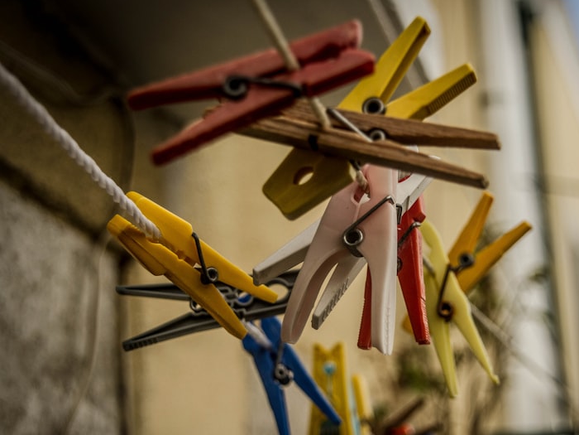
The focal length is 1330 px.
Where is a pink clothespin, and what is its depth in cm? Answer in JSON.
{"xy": [345, 251], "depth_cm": 49.5}
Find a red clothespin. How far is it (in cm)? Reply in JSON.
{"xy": [256, 86], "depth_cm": 45.0}
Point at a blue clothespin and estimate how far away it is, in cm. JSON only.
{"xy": [281, 374], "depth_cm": 56.9}
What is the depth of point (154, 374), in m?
0.746
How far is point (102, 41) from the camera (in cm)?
72.6
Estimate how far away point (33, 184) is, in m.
0.650
